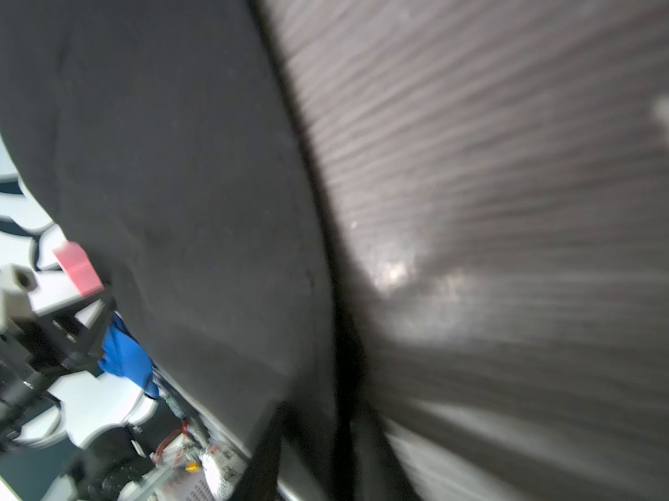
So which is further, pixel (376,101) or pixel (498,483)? Pixel (498,483).
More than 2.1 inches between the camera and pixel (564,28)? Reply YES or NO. NO.
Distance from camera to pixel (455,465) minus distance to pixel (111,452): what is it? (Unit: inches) -12.2 inches.
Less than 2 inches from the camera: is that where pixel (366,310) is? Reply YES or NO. NO.
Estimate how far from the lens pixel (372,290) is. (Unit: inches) 2.9 inches.
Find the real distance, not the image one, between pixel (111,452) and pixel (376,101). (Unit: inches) 22.2 inches.
